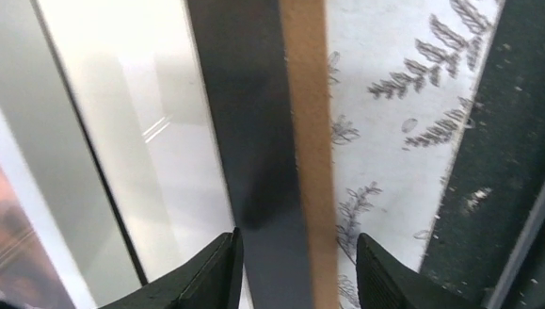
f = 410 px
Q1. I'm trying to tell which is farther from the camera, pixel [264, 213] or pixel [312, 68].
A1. Pixel [264, 213].

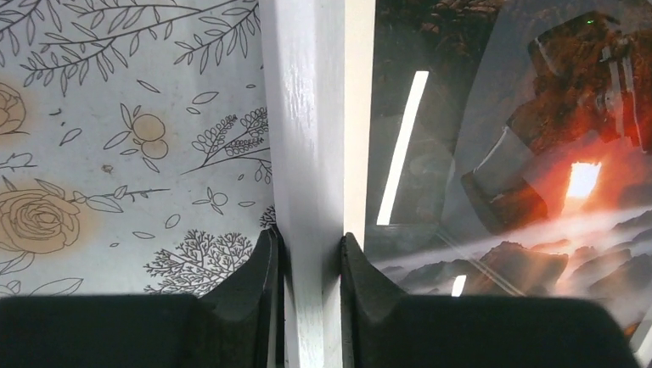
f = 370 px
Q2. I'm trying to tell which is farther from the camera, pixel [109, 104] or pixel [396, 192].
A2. Pixel [396, 192].

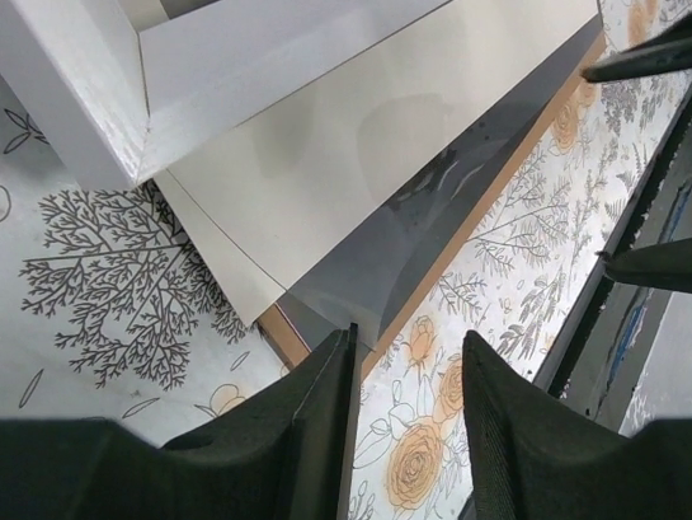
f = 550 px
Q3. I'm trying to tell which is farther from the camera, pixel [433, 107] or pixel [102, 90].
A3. Pixel [433, 107].

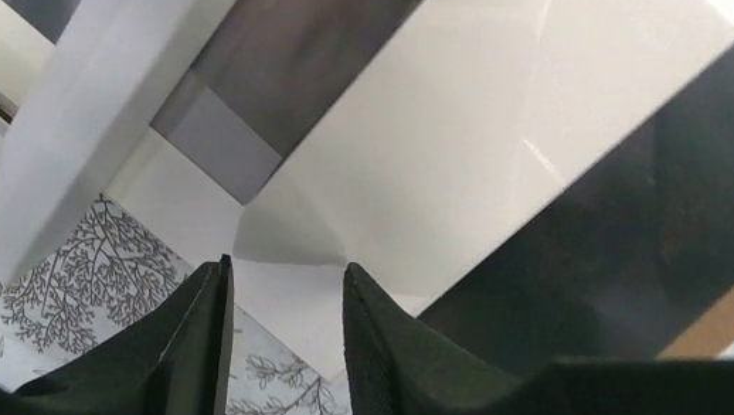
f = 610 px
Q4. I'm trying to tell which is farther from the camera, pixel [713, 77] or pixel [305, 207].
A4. Pixel [305, 207].

